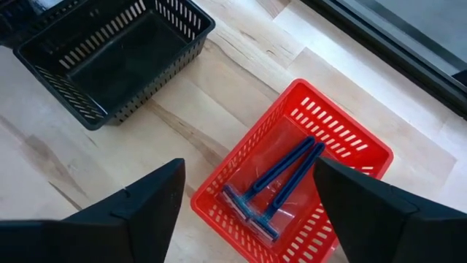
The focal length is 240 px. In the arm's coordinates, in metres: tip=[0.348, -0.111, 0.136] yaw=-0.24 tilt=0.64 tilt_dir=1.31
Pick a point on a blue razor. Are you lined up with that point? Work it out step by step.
Blue razor: at (237, 200)
Going straight down, the gripper lands at: (240, 186)
Offset right in the picture ≈ -0.004 m
Offset up in the picture ≈ -0.014 m
Picture right, in the arm's axes = (cos(yaw), sin(yaw)) = (cos(-0.24), sin(-0.24)) = (0.971, -0.238)
Picture up, in the arm's axes = (-sin(yaw), cos(yaw)) = (0.238, 0.971)
Move = offset right × picture right + offset up × picture up = -0.004 × (0.971, -0.238) + (-0.014) × (0.238, 0.971) = (-0.007, -0.013) m
Goal = tip + move = (0.348, -0.111) + (-0.007, -0.013) = (0.341, -0.124) m
Distance to move = √((-0.007)² + (-0.013)²) = 0.015 m
Lined up (within 0.02 m)? 0.015 < 0.02, so yes
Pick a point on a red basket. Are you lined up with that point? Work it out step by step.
Red basket: at (302, 115)
Going straight down, the gripper lands at: (240, 186)
Offset right in the picture ≈ 0.066 m
Offset up in the picture ≈ 0.073 m
Picture right, in the arm's axes = (cos(yaw), sin(yaw)) = (cos(-0.24), sin(-0.24)) = (0.971, -0.238)
Picture up, in the arm's axes = (-sin(yaw), cos(yaw)) = (0.238, 0.971)
Move = offset right × picture right + offset up × picture up = 0.066 × (0.971, -0.238) + 0.073 × (0.238, 0.971) = (0.081, 0.055) m
Goal = tip + move = (0.348, -0.111) + (0.081, 0.055) = (0.429, -0.056) m
Distance to move = √(0.081² + 0.055²) = 0.098 m
Lined up (within 0.02 m)? 0.098 ≥ 0.02, so no
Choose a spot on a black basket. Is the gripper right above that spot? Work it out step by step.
Black basket: at (107, 55)
Going straight down, the gripper lands at: (240, 186)
Offset right in the picture ≈ -0.154 m
Offset up in the picture ≈ 0.146 m
Picture right, in the arm's axes = (cos(yaw), sin(yaw)) = (cos(-0.24), sin(-0.24)) = (0.971, -0.238)
Picture up, in the arm's axes = (-sin(yaw), cos(yaw)) = (0.238, 0.971)
Move = offset right × picture right + offset up × picture up = -0.154 × (0.971, -0.238) + 0.146 × (0.238, 0.971) = (-0.115, 0.178) m
Goal = tip + move = (0.348, -0.111) + (-0.115, 0.178) = (0.233, 0.067) m
Distance to move = √((-0.115)² + 0.178²) = 0.212 m
Lined up (within 0.02 m)? 0.212 ≥ 0.02, so no
